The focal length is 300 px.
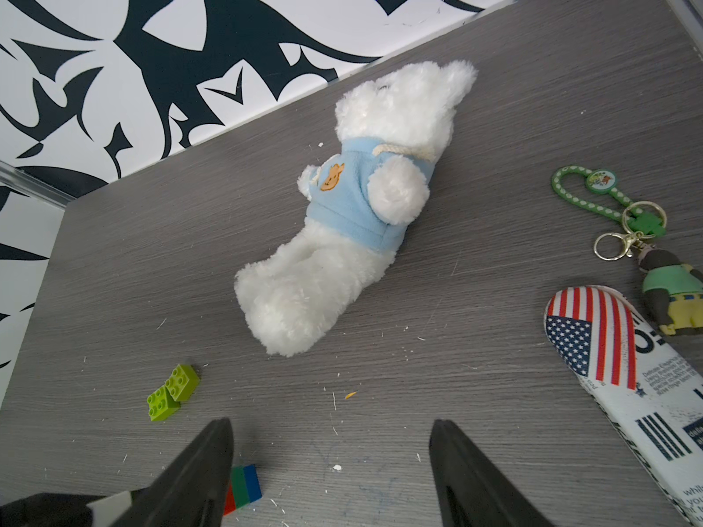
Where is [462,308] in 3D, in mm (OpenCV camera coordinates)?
(109, 41, 298)

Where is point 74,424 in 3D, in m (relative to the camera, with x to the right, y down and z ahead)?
(-0.460, 0.249, 0.464)

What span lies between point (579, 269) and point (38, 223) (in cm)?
106.1

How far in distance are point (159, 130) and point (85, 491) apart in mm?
588

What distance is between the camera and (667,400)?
0.203 m

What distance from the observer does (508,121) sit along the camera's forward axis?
350 millimetres

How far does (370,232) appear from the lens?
26.9 centimetres

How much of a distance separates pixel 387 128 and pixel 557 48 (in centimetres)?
24.8

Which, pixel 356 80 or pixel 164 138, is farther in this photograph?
pixel 164 138

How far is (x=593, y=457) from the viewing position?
9.02 inches

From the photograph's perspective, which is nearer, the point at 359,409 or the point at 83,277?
the point at 359,409

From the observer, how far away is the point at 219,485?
8.2 centimetres

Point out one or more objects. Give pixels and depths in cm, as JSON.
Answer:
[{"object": "blue shirt", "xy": [354, 218], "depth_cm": 27.2}, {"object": "flag-printed pouch", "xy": [642, 391], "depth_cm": 20.9}]

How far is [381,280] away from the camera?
34.0 centimetres

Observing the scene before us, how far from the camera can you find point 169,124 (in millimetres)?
572

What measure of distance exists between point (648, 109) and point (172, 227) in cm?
66.9

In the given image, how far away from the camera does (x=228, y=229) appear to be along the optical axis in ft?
1.549
